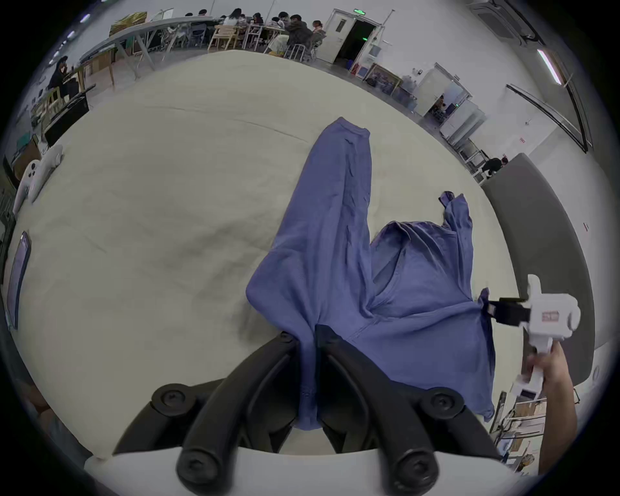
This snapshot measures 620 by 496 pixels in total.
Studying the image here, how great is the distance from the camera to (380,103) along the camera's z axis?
0.711 meters

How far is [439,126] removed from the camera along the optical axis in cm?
486.8

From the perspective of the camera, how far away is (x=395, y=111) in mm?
734

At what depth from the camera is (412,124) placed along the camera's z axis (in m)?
0.756
